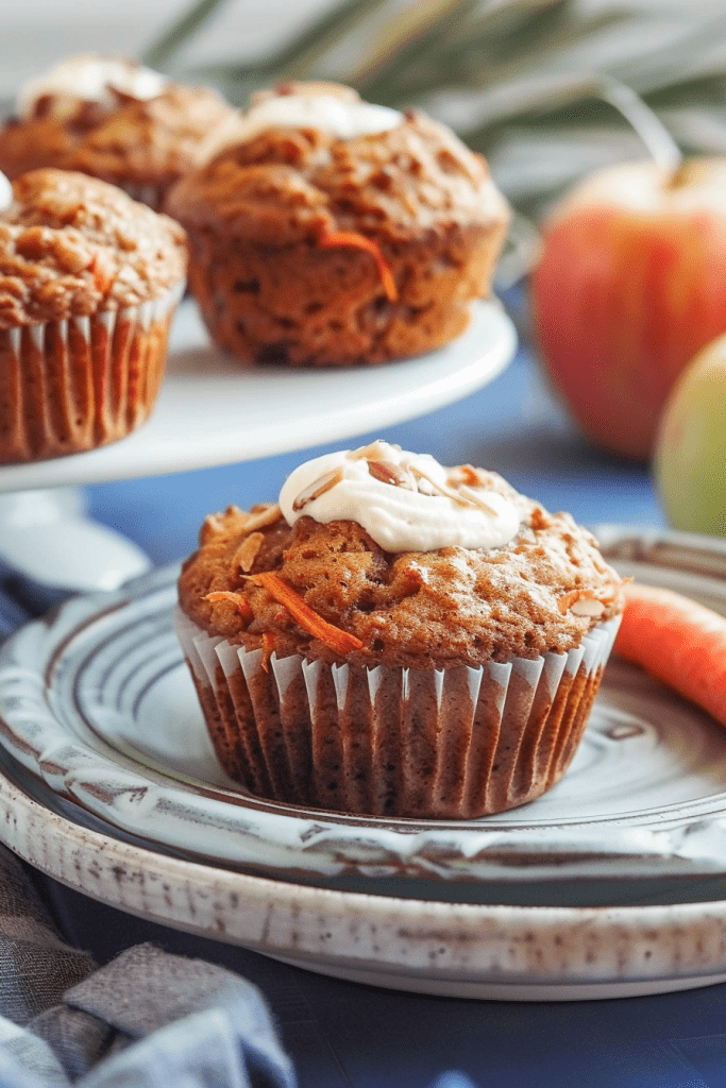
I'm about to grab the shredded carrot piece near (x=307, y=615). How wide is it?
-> 0.3 cm.
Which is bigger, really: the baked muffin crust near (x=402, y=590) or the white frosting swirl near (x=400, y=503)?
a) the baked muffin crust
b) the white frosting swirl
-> a)
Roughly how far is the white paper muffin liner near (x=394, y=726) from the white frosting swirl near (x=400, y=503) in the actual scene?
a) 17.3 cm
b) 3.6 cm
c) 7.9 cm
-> b)
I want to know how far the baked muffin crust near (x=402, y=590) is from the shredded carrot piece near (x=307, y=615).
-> 1.6 cm.
